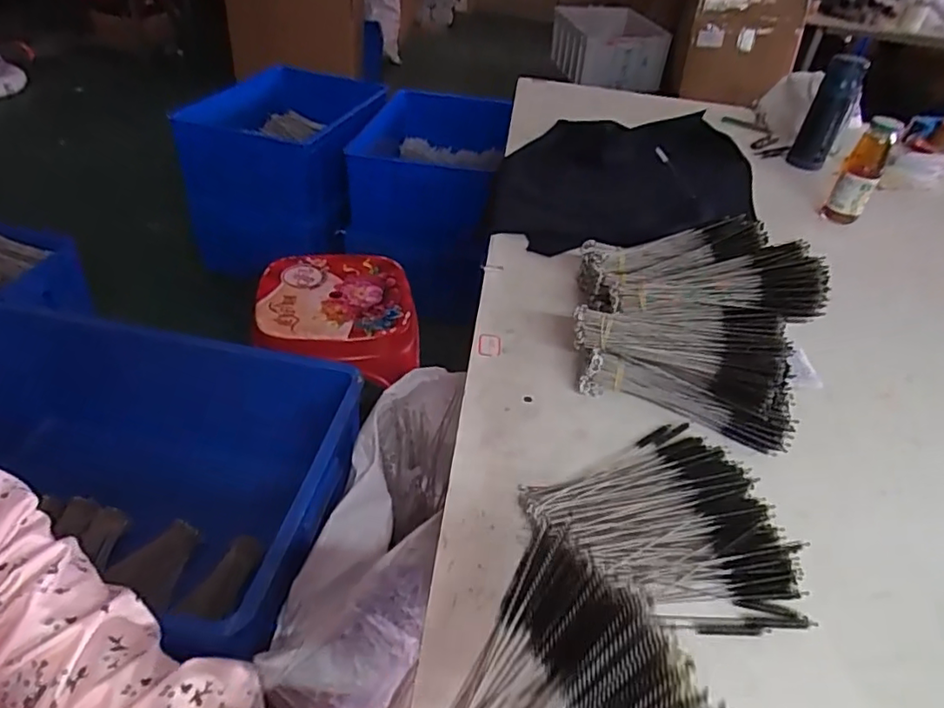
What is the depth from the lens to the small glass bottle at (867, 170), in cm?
96.9
